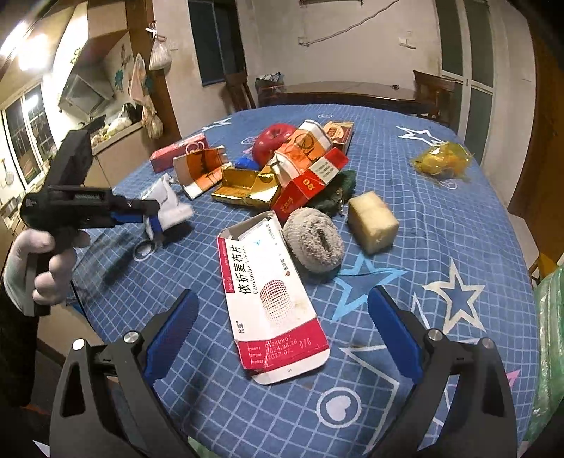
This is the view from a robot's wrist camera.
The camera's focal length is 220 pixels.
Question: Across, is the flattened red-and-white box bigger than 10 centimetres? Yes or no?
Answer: no

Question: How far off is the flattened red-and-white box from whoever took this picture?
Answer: Its depth is about 14.5 centimetres.

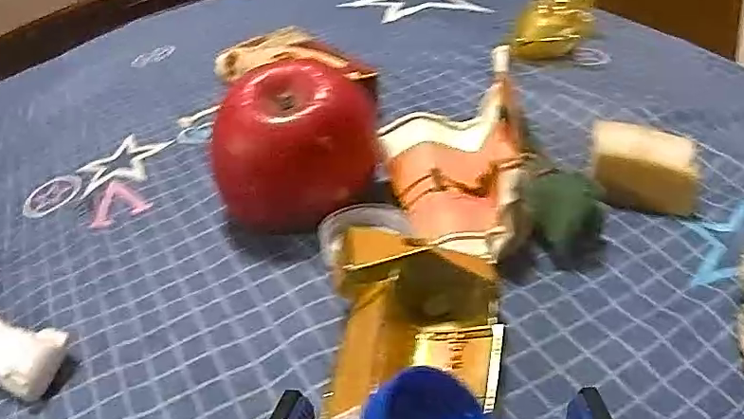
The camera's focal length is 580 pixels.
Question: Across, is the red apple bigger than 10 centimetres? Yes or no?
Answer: no

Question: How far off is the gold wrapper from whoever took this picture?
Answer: Its depth is about 38.0 centimetres.

